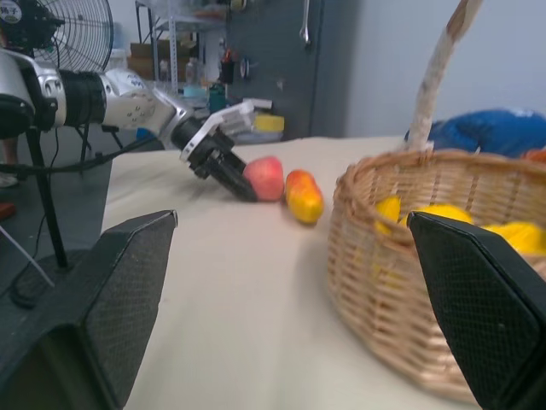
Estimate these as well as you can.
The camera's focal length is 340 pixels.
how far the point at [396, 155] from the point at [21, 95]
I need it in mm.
~357mm
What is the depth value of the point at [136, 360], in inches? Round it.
~3in
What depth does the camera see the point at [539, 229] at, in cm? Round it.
~28cm
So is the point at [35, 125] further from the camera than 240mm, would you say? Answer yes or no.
yes
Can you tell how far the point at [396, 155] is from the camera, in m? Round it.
~0.32m
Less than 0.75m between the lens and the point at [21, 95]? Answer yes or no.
yes
